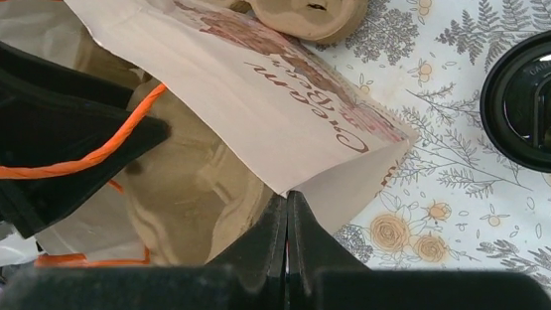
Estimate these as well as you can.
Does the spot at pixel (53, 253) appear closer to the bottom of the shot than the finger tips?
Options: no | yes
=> yes
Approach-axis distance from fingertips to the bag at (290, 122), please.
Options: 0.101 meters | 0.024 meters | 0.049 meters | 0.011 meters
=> 0.049 meters
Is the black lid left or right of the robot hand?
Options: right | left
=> right
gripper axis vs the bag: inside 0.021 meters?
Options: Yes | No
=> Yes
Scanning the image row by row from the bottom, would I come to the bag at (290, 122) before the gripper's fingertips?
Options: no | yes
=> no
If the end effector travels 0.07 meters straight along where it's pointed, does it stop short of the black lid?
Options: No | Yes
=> Yes
